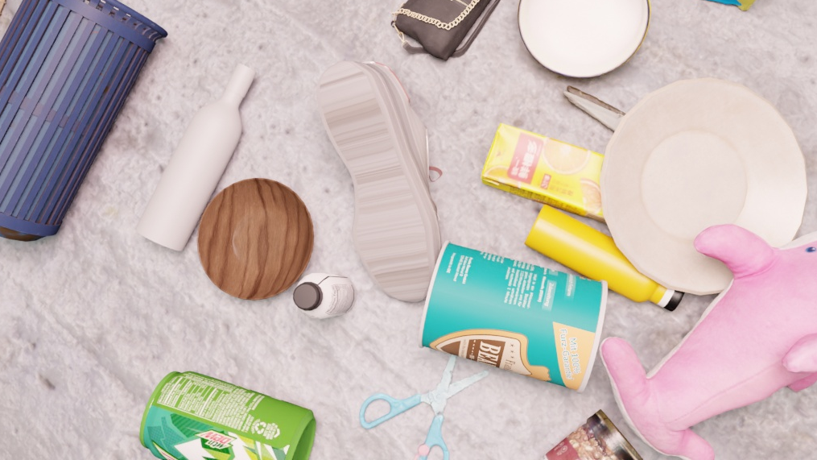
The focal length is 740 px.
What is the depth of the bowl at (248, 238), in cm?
73.7
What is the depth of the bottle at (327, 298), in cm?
67.6
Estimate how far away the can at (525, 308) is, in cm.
65.6
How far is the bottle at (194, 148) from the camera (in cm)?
74.9
